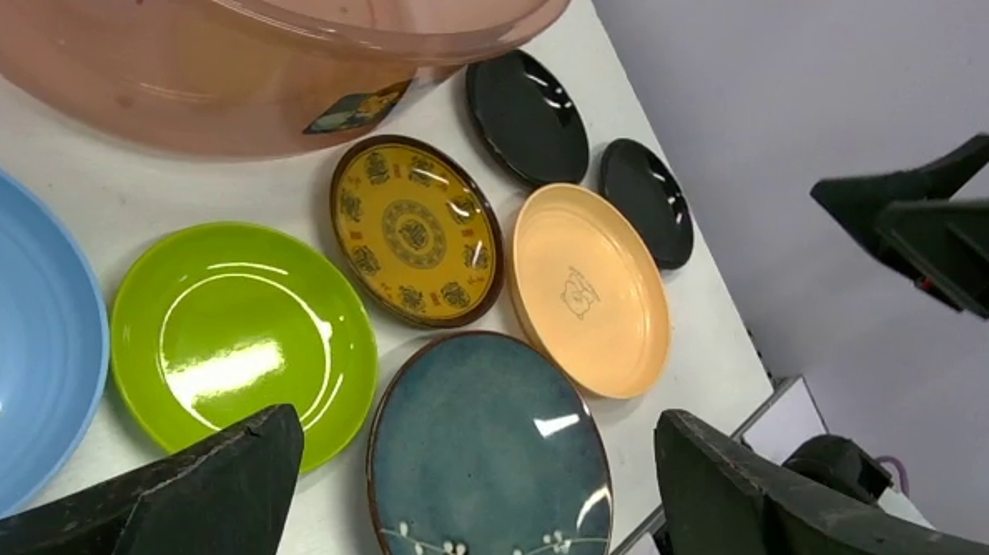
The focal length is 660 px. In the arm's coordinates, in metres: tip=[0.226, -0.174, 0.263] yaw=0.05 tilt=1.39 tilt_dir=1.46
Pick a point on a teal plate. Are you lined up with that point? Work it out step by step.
Teal plate: pixel (492, 484)
Going straight down, the gripper lands at: (162, 546)
Error right in the image ≈ 0.204 m
Error up in the image ≈ 0.064 m
Image right, in the arm's axes = (cos(yaw), sin(yaw)) = (cos(0.05), sin(0.05)) = (0.999, 0.050)
Image up, in the arm's axes = (-sin(yaw), cos(yaw)) = (-0.050, 0.999)
Move = error right × image right + error up × image up = 0.204 × (0.999, 0.050) + 0.064 × (-0.050, 0.999) = (0.201, 0.074) m
Goal = tip + move = (0.226, -0.174) + (0.201, 0.074) = (0.427, -0.100) m
Distance to move = √(0.201² + 0.074²) = 0.214 m
Lined up (within 0.02 m)? 0.214 ≥ 0.02, so no
